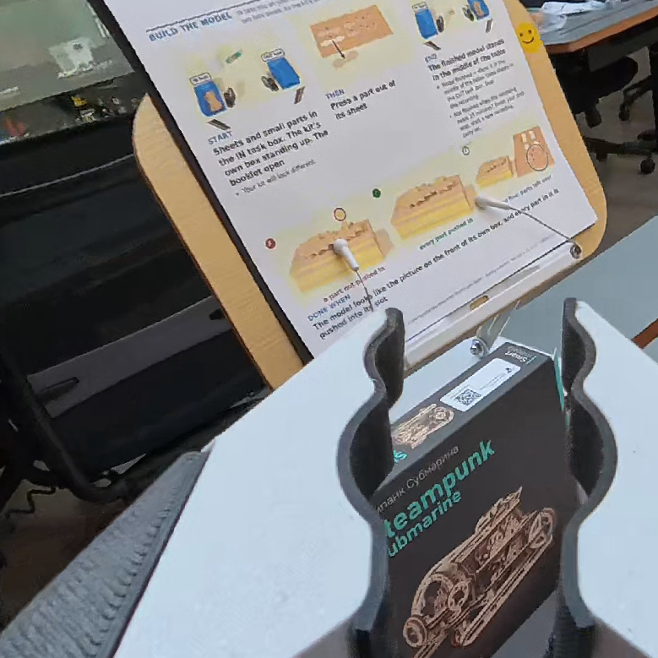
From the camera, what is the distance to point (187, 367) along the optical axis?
1.490m

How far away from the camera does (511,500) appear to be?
37.0 cm

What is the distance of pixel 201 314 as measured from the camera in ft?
4.868

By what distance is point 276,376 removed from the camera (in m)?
0.462

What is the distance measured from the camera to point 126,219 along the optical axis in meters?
1.326

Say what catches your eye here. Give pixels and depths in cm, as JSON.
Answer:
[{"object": "stand", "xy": [199, 208], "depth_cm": 46.0}, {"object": "dark kit box", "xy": [475, 553], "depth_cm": 36.3}]

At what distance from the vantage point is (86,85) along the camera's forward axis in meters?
4.191

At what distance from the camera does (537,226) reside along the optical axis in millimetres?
540
